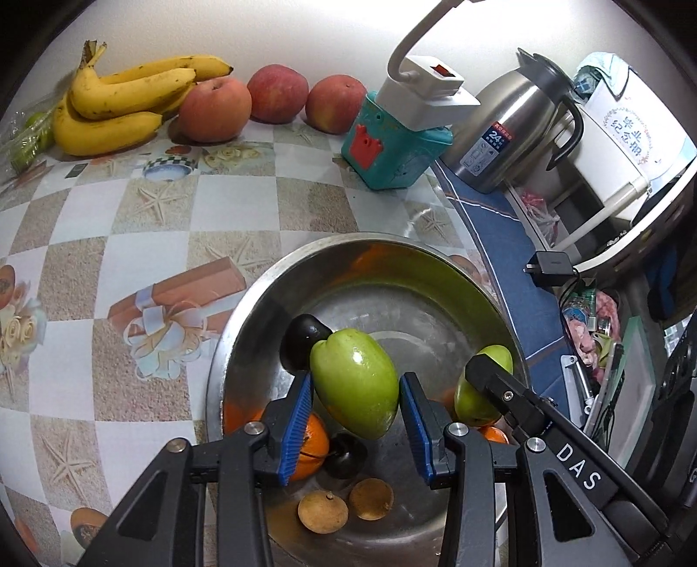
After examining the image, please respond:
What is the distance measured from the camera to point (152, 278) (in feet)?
0.43

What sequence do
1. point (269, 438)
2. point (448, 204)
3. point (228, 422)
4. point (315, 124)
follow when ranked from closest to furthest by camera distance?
point (269, 438) → point (228, 422) → point (315, 124) → point (448, 204)

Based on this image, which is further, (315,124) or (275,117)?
(315,124)

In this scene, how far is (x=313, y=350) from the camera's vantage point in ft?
0.38

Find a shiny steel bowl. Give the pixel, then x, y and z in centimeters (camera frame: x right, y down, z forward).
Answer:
(262, 305), at (-4.5, -0.1, 12.8)

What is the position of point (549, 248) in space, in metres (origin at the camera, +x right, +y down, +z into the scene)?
(0.387, -0.115, 0.414)

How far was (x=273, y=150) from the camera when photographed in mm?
220

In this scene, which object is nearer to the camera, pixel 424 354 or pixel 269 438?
pixel 269 438

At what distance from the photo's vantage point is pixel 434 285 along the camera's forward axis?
204mm

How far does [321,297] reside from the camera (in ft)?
0.55

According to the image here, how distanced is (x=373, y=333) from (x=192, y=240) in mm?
140

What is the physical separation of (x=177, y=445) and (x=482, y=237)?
0.35m

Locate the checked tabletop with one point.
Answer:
(87, 226)

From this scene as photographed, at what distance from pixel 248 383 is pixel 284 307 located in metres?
0.05

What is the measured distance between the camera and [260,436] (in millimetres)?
71

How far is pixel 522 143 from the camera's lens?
0.29 metres

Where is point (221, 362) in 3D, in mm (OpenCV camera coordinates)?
(-58, 25, 106)

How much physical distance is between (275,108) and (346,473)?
0.32 metres

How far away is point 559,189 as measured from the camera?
55.8 centimetres
